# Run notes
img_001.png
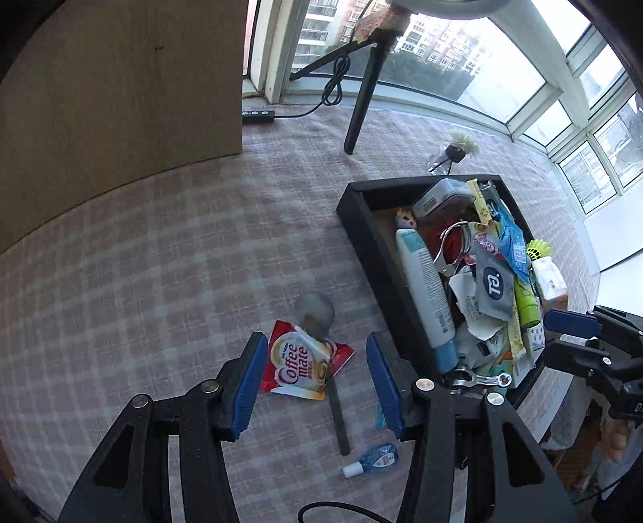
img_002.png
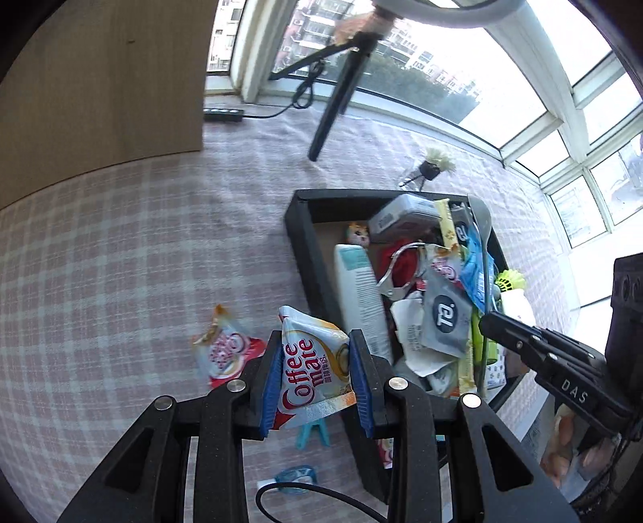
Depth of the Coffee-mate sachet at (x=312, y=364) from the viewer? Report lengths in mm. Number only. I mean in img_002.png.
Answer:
114
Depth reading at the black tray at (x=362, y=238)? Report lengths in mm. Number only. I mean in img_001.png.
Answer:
232
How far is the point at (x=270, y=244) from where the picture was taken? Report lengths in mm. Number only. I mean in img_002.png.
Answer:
247
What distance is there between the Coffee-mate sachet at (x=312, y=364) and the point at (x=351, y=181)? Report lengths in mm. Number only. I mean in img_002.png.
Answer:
267
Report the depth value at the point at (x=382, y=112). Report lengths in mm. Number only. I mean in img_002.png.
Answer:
411
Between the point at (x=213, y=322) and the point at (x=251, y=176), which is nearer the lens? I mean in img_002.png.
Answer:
point at (x=213, y=322)
